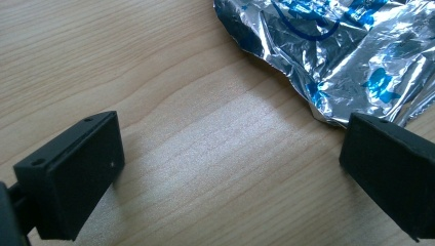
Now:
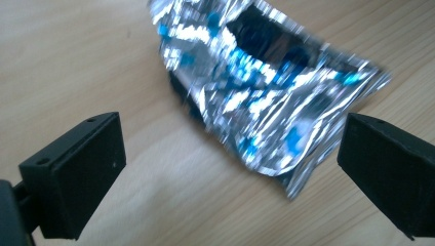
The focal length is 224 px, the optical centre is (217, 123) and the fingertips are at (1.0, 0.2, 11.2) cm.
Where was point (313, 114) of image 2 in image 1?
[405, 53]
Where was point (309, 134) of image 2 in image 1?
[405, 76]
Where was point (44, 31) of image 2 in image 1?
out of view
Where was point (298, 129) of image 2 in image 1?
[384, 71]
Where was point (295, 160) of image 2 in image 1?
[385, 108]
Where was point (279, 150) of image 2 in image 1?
[359, 95]
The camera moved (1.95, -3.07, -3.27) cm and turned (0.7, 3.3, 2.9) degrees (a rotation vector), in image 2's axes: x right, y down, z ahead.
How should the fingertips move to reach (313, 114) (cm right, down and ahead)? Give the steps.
Same point in image 1: (405, 53)
Lens distortion: small
Without the rotation = (405, 53) rotated by (-0.7, -3.3, -2.9) degrees = (380, 50)
Shift in x = 380 - 313 = 67 px
Pixels from centre = 380 - 217 = 163 px
Depth = (focal length * move right - pixels from centre * move ahead) / shift = (224 * 1.95 - 163 * (-3.27)) / 67 = (436.8 - (-533.01)) / 67 = 969.81 / 67 = 14.5 cm
Right of the camera = (x - centre x) * depth / focal length = (313 - 217) * 14.5 / 224 = 6.2 cm
Down from the camera = (y - centre y) * depth / focal length = (114 - 123) * 14.5 / 224 = -0.6 cm
Offset = (right, down, depth) - fingertips = (6.2, -0.6, 14.5) - (1.0, 0.2, 11.2) = (5.2, -0.8, 3.3) cm
Between the fingers? no
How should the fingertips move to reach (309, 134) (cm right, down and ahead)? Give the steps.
Same point in image 1: (405, 76)
Lens distortion: small
Without the rotation = (405, 76) rotated by (-0.7, -3.3, -2.9) degrees = (381, 72)
Shift in x = 381 - 309 = 72 px
Pixels from centre = 381 - 217 = 164 px
Depth = (focal length * move right - pixels from centre * move ahead) / shift = (224 * 1.95 - 164 * (-3.27)) / 72 = (436.8 - (-536.28)) / 72 = 973.08 / 72 = 13.5 cm
Right of the camera = (x - centre x) * depth / focal length = (309 - 217) * 13.5 / 224 = 5.5 cm
Down from the camera = (y - centre y) * depth / focal length = (134 - 123) * 13.5 / 224 = 0.7 cm
Offset = (right, down, depth) - fingertips = (5.5, 0.7, 13.5) - (1.0, 0.2, 11.2) = (4.5, 0.5, 2.3) cm
Between the fingers? no
